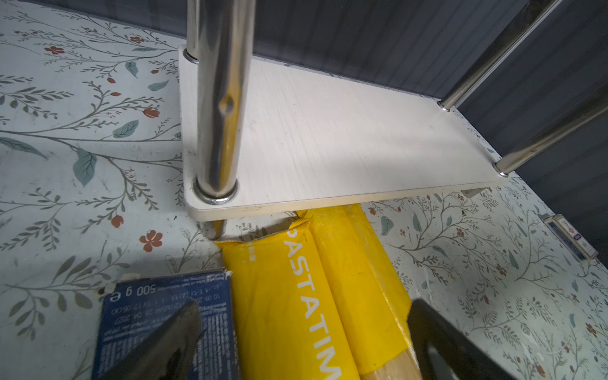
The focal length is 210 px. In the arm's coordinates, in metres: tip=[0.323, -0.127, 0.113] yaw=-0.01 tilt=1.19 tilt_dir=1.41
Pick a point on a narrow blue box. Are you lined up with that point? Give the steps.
Narrow blue box: at (142, 302)
Spot straight below the gripper: (267, 334)
Error right in the image ≈ -0.079 m
Error up in the image ≈ 0.010 m
Image right, in the arm's axes = (cos(yaw), sin(yaw)) = (cos(-0.01), sin(-0.01)) = (1.000, -0.010)
Image up, in the arm's axes = (-sin(yaw), cos(yaw)) = (0.010, 1.000)
Move = error right × image right + error up × image up = -0.079 × (1.000, -0.010) + 0.010 × (0.010, 1.000) = (-0.079, 0.011) m
Goal = tip + move = (0.323, -0.127) + (-0.079, 0.011) = (0.244, -0.116) m
Distance to move = √((-0.079)² + 0.011²) = 0.080 m
Lined up (within 0.02 m)? 0.080 ≥ 0.02, so no
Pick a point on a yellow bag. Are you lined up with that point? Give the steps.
Yellow bag: at (372, 300)
Spot straight below the gripper: (267, 334)
Error right in the image ≈ 0.094 m
Error up in the image ≈ 0.029 m
Image right, in the arm's axes = (cos(yaw), sin(yaw)) = (cos(-0.01), sin(-0.01)) = (1.000, -0.010)
Image up, in the arm's axes = (-sin(yaw), cos(yaw)) = (0.010, 1.000)
Move = error right × image right + error up × image up = 0.094 × (1.000, -0.010) + 0.029 × (0.010, 1.000) = (0.094, 0.028) m
Goal = tip + move = (0.323, -0.127) + (0.094, 0.028) = (0.417, -0.099) m
Distance to move = √(0.094² + 0.028²) = 0.098 m
Lined up (within 0.02 m)? 0.098 ≥ 0.02, so no
